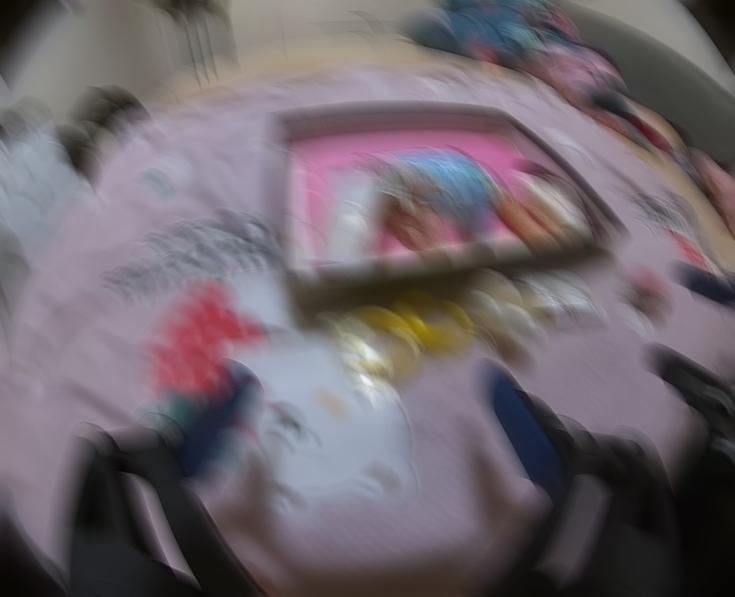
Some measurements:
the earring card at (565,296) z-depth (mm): 168
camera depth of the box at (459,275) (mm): 168
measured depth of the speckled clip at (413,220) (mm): 199
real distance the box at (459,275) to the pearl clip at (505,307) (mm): 36
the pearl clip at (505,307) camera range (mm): 146
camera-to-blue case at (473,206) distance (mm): 187
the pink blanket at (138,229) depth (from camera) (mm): 210
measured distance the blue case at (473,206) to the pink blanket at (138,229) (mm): 307
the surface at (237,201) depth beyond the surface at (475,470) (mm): 109
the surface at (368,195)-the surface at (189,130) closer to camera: surface at (368,195)
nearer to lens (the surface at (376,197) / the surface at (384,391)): surface at (384,391)
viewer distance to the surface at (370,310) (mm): 171
